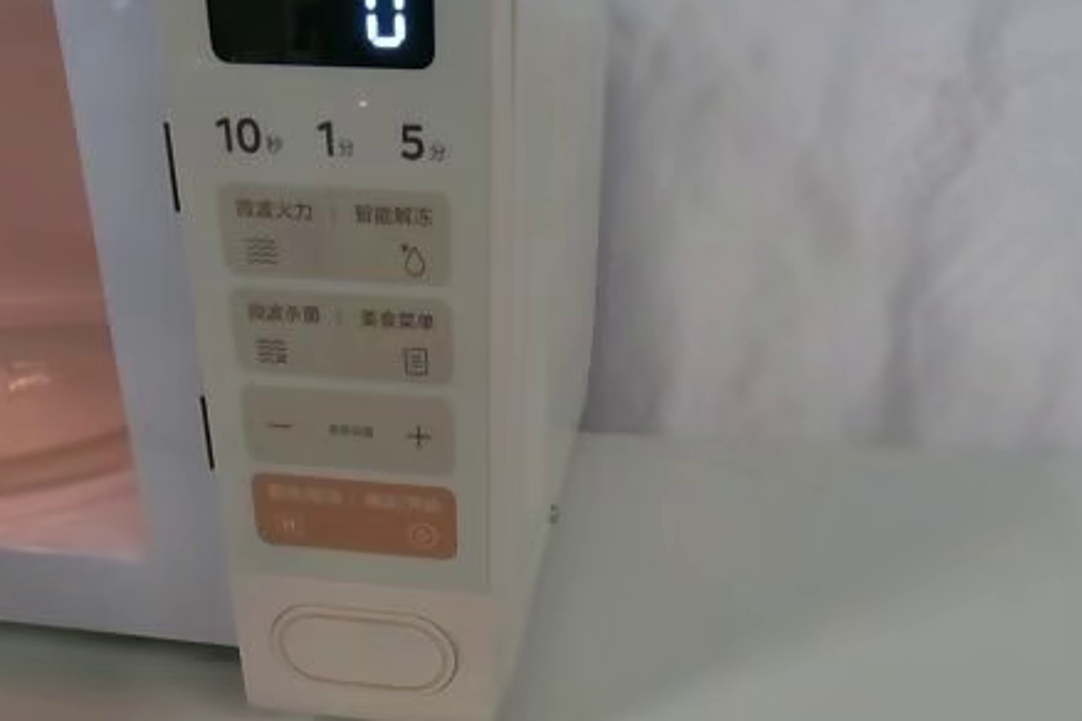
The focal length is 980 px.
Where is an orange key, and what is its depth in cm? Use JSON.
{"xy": [354, 522], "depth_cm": 27.3}
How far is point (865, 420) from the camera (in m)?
0.612
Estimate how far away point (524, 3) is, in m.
0.228
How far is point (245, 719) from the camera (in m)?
0.323
